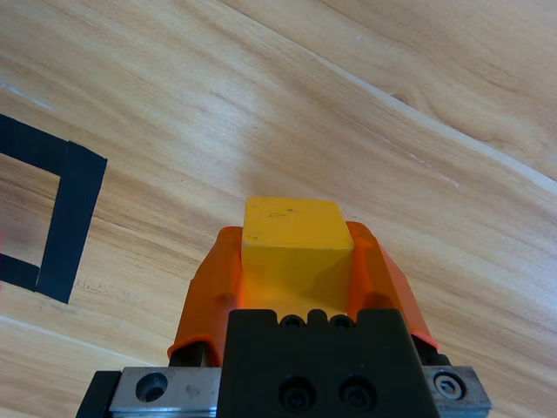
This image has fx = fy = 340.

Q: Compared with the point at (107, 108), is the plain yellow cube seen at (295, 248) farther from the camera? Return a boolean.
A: false
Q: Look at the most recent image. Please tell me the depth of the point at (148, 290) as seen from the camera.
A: about 20.5 centimetres
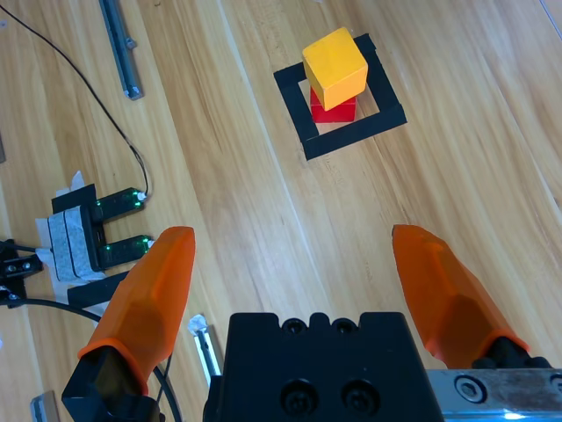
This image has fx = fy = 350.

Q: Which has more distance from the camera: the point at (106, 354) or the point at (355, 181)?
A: the point at (355, 181)
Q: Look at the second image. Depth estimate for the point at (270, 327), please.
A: about 7.9 centimetres
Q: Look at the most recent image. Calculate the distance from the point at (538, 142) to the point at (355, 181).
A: about 16.5 centimetres
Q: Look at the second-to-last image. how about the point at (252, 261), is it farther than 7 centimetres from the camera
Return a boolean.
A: true
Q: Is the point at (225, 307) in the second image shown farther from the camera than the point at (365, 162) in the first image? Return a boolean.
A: true
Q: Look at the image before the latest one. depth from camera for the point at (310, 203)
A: about 14.5 centimetres
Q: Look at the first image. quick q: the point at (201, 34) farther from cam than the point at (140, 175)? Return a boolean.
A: false
